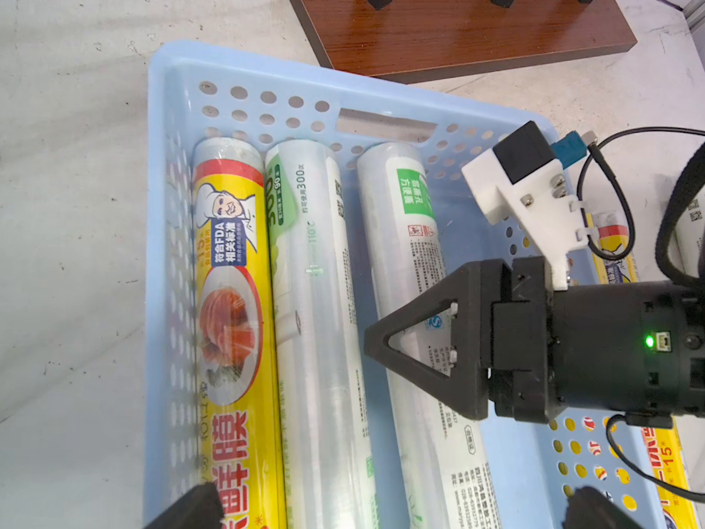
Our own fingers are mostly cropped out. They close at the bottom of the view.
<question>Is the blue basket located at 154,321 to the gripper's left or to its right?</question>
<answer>left</answer>
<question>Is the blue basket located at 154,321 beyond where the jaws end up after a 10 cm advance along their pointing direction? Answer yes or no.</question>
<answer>no</answer>
